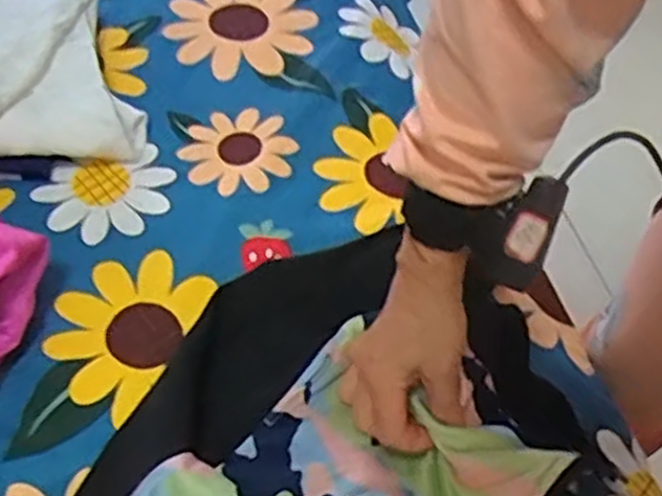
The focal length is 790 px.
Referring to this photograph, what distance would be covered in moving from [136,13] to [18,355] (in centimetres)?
43.4

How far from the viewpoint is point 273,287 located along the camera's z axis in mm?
626

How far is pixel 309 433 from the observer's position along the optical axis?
55.7cm

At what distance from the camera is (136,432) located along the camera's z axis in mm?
552

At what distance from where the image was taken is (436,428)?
54.4 centimetres

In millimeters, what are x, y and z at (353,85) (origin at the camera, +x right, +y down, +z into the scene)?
(21, -162, 808)

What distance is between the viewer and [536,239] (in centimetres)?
48.9

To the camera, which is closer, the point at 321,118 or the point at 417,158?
the point at 417,158

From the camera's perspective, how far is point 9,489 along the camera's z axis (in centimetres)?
54.5

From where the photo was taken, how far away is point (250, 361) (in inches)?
23.13

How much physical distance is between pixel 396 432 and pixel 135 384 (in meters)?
0.203

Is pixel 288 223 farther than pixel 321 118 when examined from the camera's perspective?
No

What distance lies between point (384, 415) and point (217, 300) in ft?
0.542

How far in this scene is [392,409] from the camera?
53.3cm

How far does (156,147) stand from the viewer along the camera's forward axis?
752 mm

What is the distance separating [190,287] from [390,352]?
19.8cm

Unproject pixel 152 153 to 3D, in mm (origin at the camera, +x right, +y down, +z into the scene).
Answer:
(-171, -89, 747)

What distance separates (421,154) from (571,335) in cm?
30.1

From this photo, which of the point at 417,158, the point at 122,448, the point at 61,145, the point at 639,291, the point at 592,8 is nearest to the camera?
the point at 592,8

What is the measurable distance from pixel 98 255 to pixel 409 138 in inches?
12.72

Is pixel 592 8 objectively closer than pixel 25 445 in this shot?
Yes

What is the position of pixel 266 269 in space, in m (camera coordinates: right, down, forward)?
(-0.053, 0.018, 0.638)

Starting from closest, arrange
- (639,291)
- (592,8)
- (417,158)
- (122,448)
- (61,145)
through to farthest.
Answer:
(592,8) → (417,158) → (122,448) → (639,291) → (61,145)
